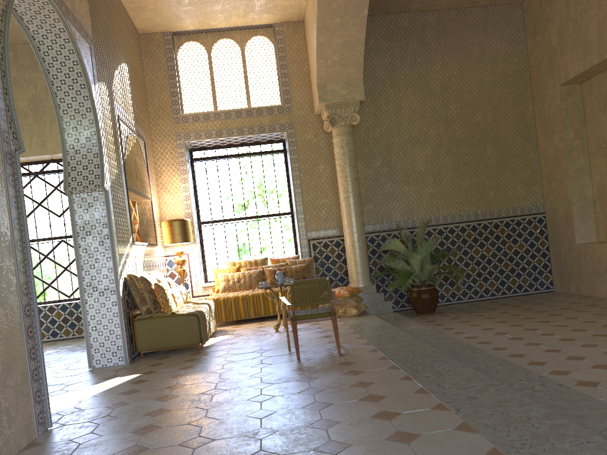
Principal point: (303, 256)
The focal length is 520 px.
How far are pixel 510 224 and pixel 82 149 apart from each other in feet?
37.6

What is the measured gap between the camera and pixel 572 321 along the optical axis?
34.1ft

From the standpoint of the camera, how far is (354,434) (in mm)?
4613

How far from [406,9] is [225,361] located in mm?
11252

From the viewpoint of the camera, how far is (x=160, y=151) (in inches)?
562

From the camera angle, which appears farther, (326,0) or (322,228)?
(322,228)

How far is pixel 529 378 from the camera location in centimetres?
632

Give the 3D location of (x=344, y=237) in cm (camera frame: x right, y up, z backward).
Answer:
(113, 53, -1467)

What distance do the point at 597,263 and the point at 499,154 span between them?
4.05 m

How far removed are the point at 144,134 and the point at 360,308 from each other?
6945 mm

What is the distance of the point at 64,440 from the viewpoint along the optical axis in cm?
539

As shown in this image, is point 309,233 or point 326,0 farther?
point 309,233

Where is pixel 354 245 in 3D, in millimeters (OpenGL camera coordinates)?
(1345, 295, -13767)

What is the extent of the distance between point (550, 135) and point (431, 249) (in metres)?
4.90

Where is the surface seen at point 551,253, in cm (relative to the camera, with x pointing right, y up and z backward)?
(712, 8, -1506)

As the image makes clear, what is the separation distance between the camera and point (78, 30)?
28.6 ft

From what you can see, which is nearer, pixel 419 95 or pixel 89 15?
pixel 89 15

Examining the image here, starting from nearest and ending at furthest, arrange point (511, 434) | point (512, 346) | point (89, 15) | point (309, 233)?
point (511, 434)
point (512, 346)
point (89, 15)
point (309, 233)

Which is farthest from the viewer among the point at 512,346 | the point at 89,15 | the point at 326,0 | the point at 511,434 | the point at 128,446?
the point at 326,0

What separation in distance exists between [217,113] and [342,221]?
4.52m

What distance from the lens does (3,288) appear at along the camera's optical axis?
17.2 feet

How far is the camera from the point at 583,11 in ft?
40.9

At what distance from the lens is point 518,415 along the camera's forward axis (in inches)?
182
